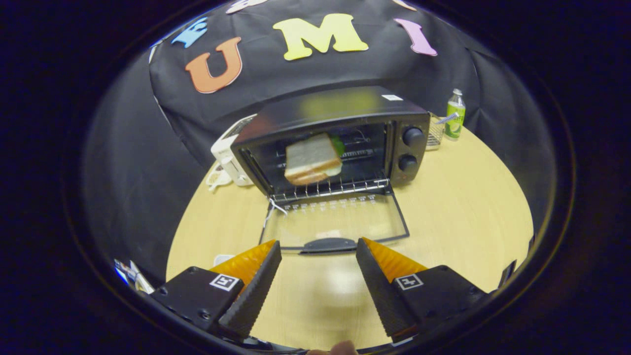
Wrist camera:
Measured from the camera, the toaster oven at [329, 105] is 252 millimetres away.
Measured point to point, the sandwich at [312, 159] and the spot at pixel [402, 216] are 199 millimetres apart.
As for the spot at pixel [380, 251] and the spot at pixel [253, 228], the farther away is the spot at pixel [253, 228].
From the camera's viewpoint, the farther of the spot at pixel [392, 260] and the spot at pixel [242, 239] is the spot at pixel [242, 239].
